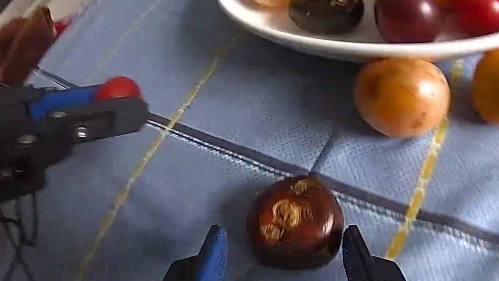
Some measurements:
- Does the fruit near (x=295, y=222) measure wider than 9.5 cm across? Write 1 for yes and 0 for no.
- 0
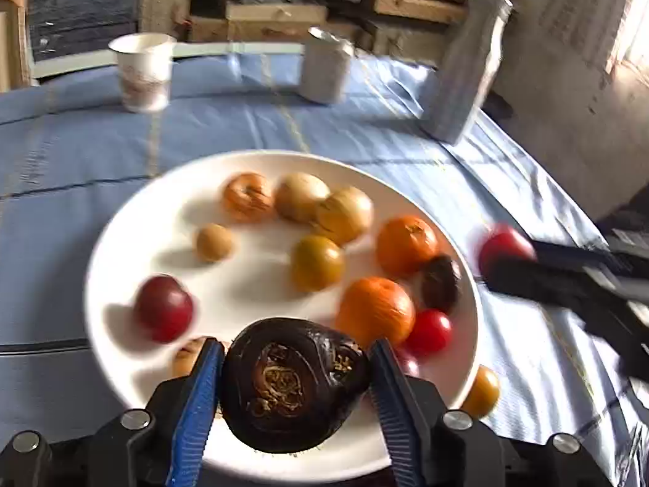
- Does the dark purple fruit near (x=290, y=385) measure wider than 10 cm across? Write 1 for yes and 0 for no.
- 0
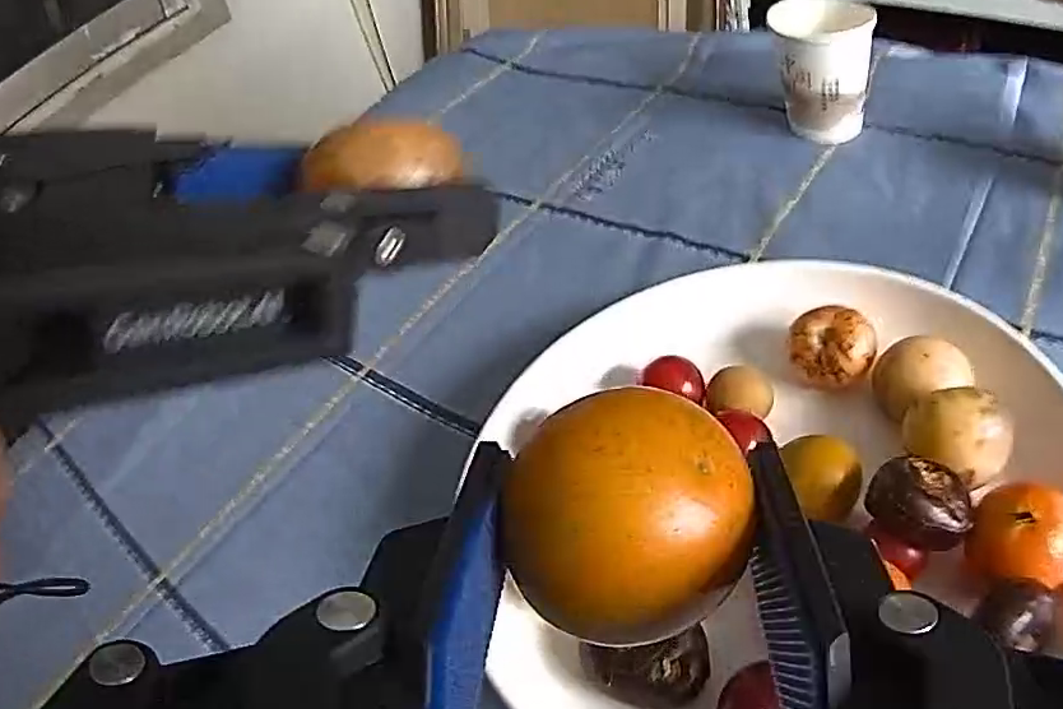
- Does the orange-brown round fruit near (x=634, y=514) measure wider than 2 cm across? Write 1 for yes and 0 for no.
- 1
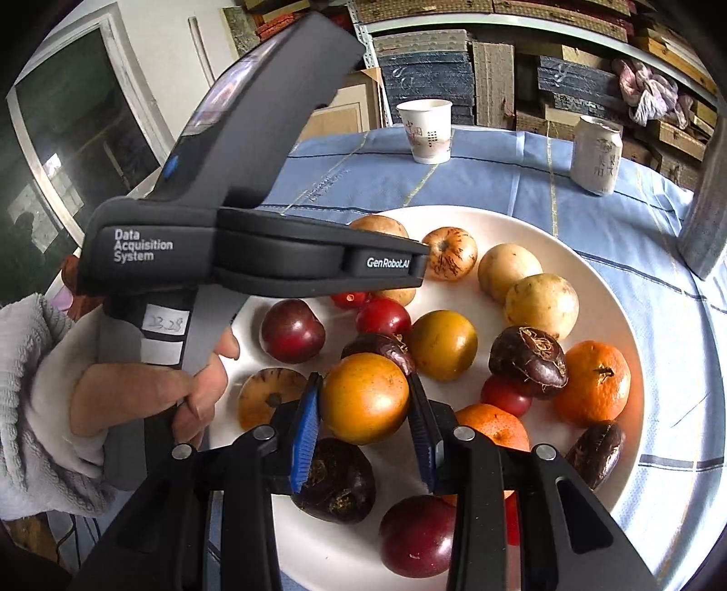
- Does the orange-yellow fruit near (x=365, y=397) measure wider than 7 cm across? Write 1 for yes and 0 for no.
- 0
